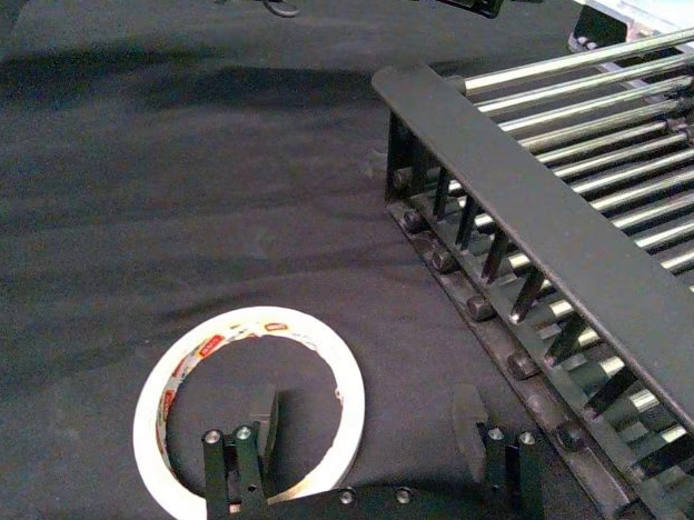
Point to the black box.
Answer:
(468,1)

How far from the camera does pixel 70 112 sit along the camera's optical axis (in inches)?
13.85

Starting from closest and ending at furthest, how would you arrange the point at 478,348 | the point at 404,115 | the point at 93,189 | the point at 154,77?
the point at 404,115 → the point at 478,348 → the point at 93,189 → the point at 154,77

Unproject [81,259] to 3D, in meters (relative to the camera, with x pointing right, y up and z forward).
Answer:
(-0.146, 0.000, 0.240)

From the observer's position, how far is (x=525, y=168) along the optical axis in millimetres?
146

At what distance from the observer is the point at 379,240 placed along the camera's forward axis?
246 millimetres

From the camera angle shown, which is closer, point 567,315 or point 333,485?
point 333,485

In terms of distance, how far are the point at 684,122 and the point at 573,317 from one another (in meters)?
0.244

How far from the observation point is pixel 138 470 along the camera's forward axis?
16.6 centimetres

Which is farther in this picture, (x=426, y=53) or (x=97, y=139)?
(x=426, y=53)

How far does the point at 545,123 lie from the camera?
0.258 metres

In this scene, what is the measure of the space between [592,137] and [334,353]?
23.3 cm

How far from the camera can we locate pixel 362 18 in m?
0.479

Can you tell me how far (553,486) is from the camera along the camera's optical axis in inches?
6.24

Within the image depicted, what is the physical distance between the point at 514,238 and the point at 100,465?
0.565 feet

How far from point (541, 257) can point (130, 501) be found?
16.5 centimetres

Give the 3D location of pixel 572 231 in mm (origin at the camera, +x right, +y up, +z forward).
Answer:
(65, 8, 126)

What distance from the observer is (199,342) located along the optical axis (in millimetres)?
194

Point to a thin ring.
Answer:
(171, 382)
